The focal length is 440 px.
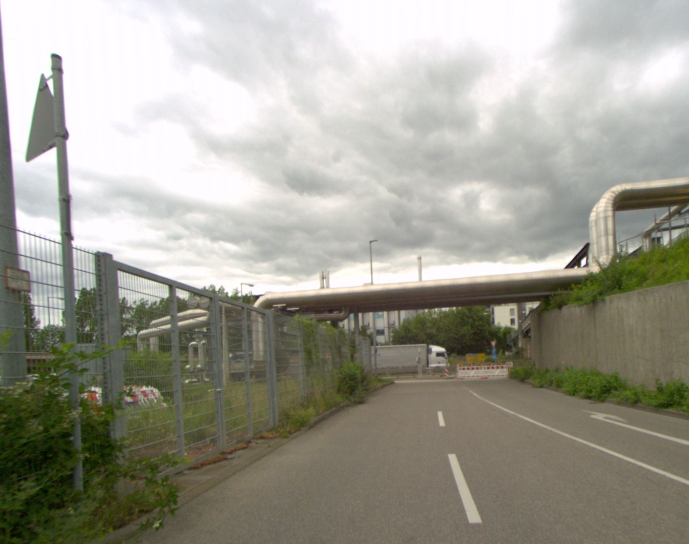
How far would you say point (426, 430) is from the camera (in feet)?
31.4

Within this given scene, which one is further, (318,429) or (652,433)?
(318,429)

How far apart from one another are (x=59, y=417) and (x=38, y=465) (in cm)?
46

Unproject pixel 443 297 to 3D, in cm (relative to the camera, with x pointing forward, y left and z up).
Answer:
(2365, -549, -137)

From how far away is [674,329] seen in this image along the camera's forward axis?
11.3m

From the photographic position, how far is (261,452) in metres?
8.30

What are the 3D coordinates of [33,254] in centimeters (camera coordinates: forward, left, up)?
(441, 259, 8)

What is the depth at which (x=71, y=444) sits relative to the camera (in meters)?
3.51

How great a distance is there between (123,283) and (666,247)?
19978mm

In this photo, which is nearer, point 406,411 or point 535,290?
point 406,411

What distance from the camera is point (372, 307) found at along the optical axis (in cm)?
2818

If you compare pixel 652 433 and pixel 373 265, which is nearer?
pixel 652 433

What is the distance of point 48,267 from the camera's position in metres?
4.47

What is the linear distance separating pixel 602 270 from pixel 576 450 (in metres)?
13.2

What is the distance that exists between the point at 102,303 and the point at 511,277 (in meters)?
20.6

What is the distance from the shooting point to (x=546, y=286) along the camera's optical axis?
21803 millimetres

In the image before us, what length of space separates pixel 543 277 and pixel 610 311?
6.67 meters

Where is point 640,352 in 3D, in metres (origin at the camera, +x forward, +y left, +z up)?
(13.13, -9.84, -2.51)

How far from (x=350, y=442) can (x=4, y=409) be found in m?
6.22

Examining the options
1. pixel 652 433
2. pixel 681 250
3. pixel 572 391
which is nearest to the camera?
pixel 652 433

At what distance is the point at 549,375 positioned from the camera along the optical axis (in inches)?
744

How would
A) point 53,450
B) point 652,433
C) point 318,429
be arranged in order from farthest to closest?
point 318,429
point 652,433
point 53,450

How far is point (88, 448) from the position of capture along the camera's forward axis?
4.45 meters
